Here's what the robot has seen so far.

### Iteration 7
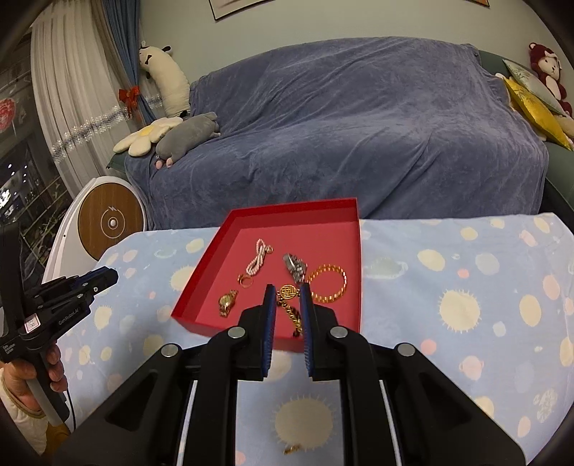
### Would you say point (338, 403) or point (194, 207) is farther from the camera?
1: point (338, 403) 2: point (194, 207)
2: point (194, 207)

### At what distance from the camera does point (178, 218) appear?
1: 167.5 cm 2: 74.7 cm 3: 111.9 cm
3: 111.9 cm

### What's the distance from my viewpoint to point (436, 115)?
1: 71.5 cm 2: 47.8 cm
1: 71.5 cm

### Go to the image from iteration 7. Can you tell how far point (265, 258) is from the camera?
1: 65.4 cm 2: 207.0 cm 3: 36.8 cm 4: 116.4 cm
3: 36.8 cm

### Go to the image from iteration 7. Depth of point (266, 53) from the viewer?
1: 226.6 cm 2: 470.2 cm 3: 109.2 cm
3: 109.2 cm


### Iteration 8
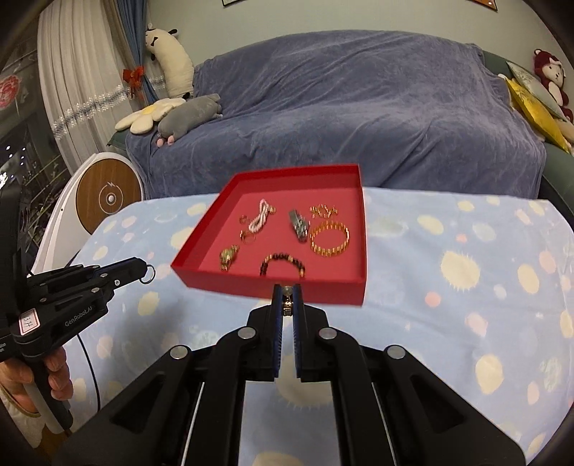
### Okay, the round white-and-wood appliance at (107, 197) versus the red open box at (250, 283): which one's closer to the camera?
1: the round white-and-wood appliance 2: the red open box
2: the red open box


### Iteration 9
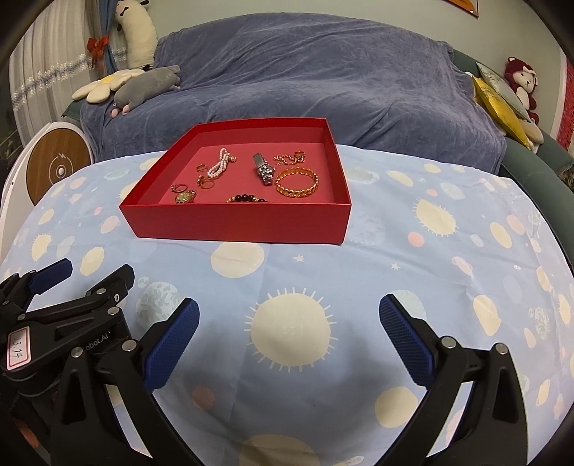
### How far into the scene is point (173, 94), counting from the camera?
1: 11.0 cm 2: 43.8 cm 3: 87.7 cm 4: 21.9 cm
3: 87.7 cm

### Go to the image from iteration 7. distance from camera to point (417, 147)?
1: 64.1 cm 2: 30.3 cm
1: 64.1 cm

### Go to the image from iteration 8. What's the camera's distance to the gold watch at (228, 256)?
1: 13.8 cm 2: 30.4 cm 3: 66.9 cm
2: 30.4 cm

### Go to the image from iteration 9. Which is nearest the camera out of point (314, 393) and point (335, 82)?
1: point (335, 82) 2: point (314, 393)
2: point (314, 393)

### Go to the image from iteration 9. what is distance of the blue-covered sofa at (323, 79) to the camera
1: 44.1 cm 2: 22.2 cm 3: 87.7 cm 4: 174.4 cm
3: 87.7 cm

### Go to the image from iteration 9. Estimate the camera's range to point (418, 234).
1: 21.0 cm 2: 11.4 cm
1: 21.0 cm

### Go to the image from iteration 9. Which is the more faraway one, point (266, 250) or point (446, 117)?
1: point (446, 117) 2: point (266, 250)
1: point (446, 117)

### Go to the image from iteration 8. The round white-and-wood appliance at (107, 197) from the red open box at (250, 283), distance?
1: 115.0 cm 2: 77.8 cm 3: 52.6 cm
1: 115.0 cm

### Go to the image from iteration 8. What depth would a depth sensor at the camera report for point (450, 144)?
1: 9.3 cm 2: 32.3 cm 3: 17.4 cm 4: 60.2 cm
4: 60.2 cm

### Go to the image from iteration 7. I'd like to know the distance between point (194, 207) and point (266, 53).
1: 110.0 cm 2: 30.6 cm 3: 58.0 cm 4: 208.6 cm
1: 110.0 cm

